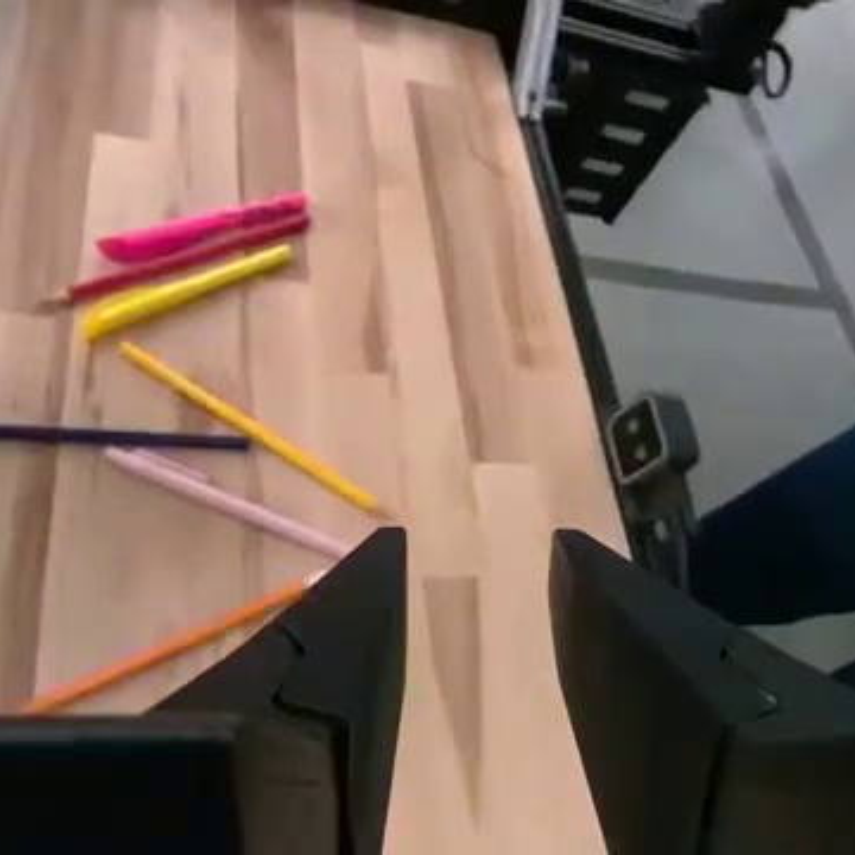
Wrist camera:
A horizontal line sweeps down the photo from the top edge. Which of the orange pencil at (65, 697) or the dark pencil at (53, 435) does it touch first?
The dark pencil
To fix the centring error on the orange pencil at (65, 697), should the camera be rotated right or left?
Left
